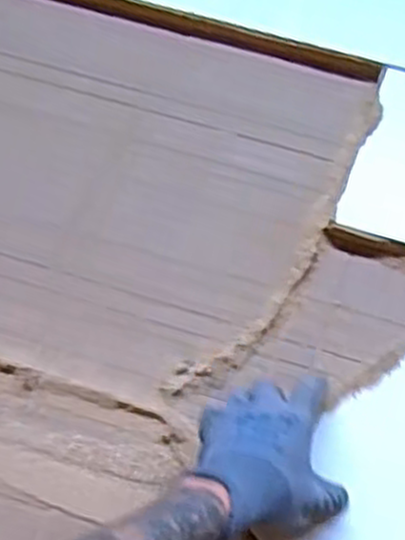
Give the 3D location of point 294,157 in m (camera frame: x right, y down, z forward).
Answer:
(0.104, -0.122, 0.865)

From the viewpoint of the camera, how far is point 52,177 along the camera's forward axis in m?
0.89

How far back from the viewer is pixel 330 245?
2.590ft

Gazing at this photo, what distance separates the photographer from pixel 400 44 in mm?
918

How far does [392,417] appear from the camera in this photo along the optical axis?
2.119 feet

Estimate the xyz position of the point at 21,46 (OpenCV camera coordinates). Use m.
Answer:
(-0.205, -0.255, 0.989)

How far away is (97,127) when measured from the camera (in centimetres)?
92.0

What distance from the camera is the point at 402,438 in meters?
0.64

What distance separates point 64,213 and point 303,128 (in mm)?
280

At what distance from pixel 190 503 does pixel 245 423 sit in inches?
4.17

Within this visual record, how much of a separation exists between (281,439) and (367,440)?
0.12 metres

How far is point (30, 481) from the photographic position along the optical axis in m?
0.69

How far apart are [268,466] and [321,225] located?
333 millimetres

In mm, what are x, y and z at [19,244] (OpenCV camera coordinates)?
(-185, -22, 836)

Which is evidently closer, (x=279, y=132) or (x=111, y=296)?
(x=111, y=296)

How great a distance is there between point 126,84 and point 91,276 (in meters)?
0.26

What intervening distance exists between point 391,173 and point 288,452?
38.3cm

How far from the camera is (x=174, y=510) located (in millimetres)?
478

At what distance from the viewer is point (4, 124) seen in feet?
3.06
